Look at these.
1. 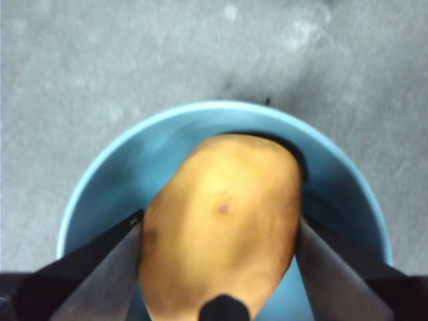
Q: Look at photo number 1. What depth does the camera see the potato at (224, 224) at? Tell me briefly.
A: Looks like 3.9 in.
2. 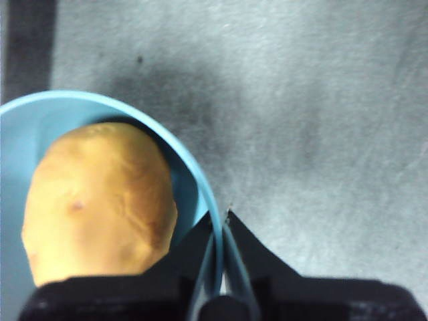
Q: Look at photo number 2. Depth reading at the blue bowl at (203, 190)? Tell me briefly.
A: That's 4.1 in.
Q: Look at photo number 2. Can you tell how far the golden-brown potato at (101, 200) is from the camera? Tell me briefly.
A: The golden-brown potato at (101, 200) sits about 4.4 in away.
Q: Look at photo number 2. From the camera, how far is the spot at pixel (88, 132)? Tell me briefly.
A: Depth: 4.8 in.
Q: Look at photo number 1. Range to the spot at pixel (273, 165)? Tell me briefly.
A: That's 4.4 in.
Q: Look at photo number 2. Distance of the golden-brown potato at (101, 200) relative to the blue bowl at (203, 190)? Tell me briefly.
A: Around 1.5 in, point to point.
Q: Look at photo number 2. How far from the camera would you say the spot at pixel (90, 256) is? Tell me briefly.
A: Somewhere near 4.3 in.
